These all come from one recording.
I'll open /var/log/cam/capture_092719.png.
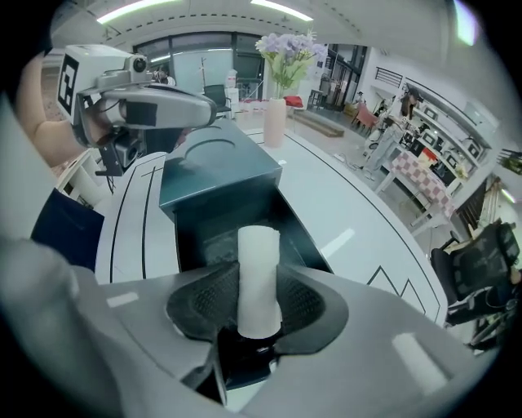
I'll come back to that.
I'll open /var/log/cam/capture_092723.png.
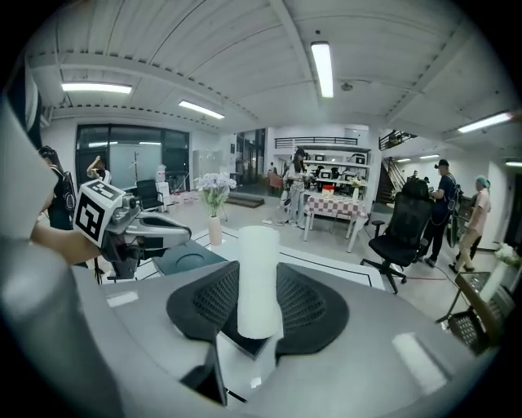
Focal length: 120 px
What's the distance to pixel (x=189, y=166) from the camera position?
4.050 m
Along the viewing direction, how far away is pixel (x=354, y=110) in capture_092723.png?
2.271 m
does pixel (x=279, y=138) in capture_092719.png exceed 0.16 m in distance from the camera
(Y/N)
Y
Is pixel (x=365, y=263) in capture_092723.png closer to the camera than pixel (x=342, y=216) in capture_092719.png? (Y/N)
N
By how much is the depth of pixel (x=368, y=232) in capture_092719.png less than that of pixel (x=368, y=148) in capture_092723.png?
2.005 m
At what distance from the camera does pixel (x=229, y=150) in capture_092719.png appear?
0.181 m
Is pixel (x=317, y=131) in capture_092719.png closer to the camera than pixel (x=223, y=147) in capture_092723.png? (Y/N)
Y
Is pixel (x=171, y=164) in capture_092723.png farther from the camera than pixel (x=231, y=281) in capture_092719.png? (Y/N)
Y
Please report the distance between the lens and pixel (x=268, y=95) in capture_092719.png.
3.185 m
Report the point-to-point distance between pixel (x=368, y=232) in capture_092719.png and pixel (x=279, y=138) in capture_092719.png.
0.310 m
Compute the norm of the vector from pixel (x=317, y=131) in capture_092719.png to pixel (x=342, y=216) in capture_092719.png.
3.655 m
